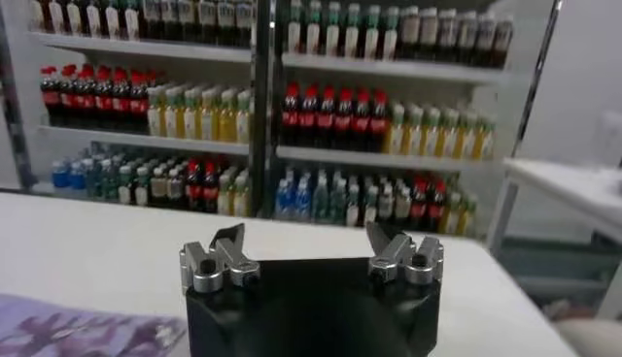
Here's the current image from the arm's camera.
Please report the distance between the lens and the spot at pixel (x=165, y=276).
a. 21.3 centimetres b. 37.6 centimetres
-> b.
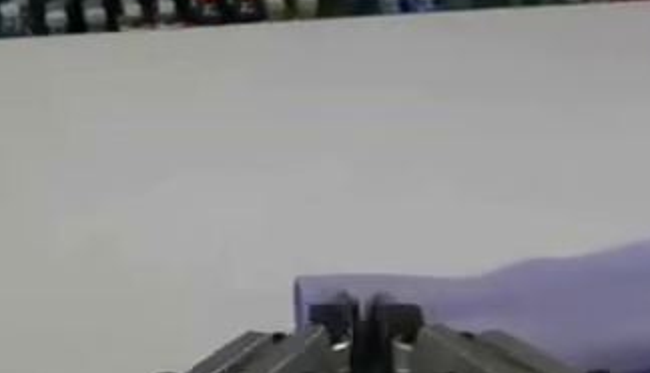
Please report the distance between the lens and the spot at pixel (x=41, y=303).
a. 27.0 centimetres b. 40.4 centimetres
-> a.
